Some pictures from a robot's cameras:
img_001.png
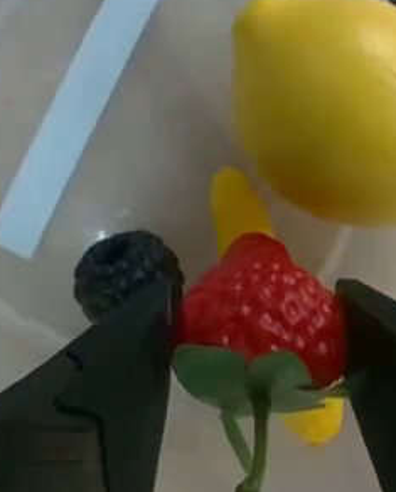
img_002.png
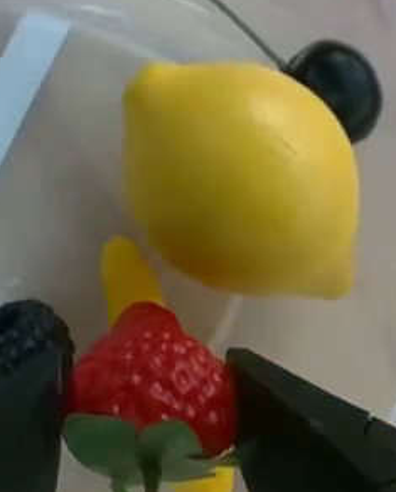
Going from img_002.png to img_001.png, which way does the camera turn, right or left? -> Left.
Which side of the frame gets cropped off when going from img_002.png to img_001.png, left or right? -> Right.
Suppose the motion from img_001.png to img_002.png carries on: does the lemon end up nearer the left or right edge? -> Left.
